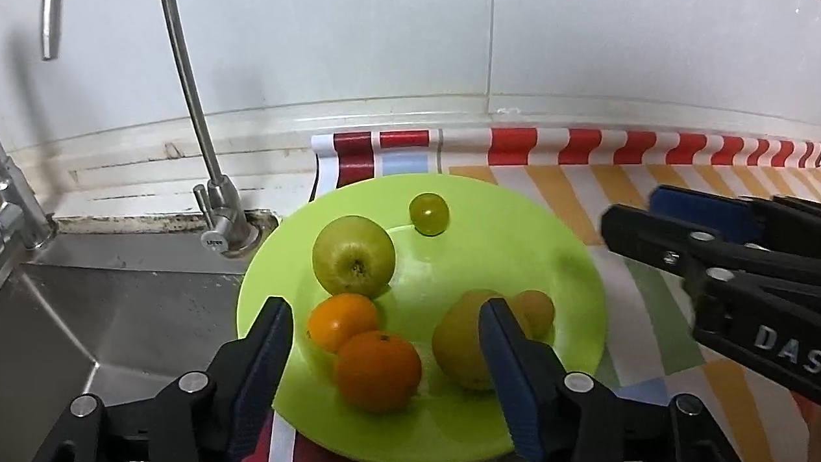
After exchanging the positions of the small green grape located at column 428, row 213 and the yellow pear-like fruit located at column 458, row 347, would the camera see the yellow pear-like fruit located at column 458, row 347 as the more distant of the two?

Yes

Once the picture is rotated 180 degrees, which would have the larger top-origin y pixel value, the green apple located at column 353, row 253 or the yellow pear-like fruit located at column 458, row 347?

The green apple

